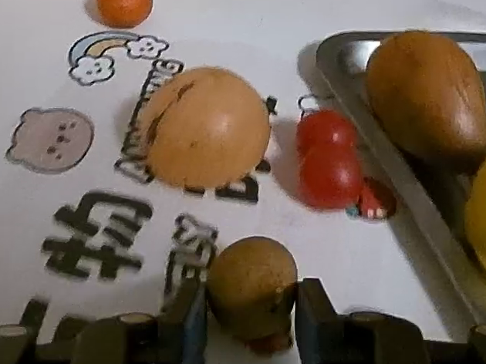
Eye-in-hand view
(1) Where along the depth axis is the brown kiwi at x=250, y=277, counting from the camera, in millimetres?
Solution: 149
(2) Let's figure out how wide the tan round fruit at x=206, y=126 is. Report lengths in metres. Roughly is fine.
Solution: 0.05
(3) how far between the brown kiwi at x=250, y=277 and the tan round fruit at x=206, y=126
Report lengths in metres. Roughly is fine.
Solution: 0.07
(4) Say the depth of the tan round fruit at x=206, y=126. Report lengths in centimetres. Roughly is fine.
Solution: 20
